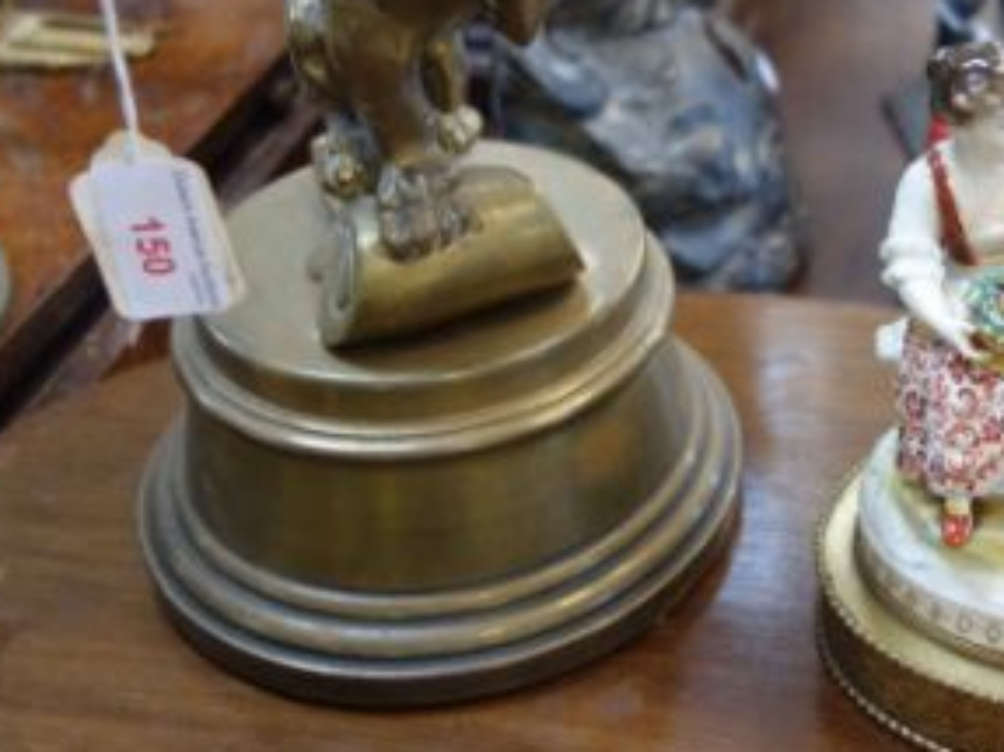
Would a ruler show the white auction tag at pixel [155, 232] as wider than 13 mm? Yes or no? yes
